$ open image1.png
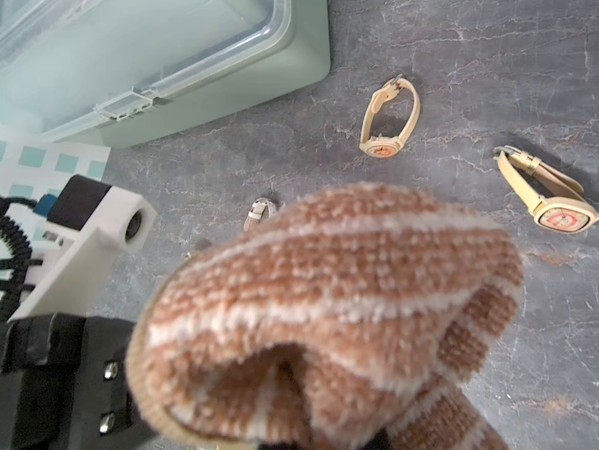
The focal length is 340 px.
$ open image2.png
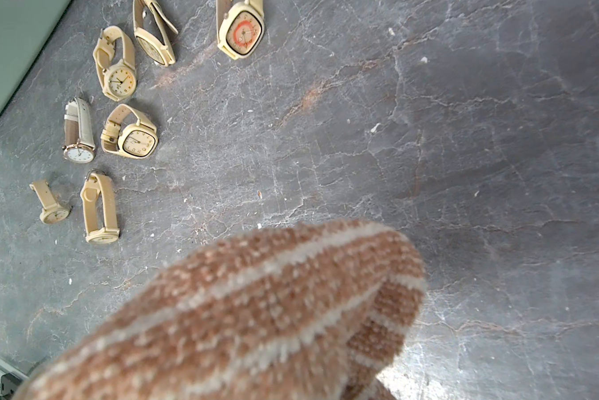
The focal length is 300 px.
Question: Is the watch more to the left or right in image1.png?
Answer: right

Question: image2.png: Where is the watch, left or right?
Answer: left

